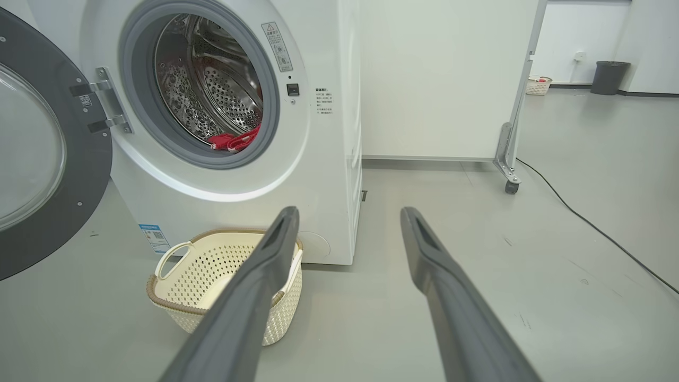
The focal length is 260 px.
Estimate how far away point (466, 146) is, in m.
1.055
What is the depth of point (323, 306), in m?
0.587
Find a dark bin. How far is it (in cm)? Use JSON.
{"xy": [609, 77], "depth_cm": 213.6}
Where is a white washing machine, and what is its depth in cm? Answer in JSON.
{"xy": [318, 175], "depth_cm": 52.7}
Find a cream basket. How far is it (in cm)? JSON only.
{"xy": [211, 279], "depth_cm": 63.7}
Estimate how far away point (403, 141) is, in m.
1.084
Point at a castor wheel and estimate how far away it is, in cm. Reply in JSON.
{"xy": [511, 186], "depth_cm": 94.7}
